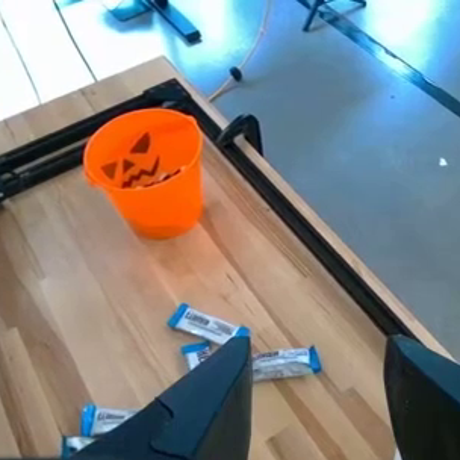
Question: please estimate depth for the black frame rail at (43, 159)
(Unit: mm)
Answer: about 768 millimetres

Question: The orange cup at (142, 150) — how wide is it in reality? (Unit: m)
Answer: about 0.139 metres

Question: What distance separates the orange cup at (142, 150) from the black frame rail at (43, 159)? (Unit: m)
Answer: about 0.200 metres

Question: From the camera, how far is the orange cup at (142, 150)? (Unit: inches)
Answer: about 26.9 inches

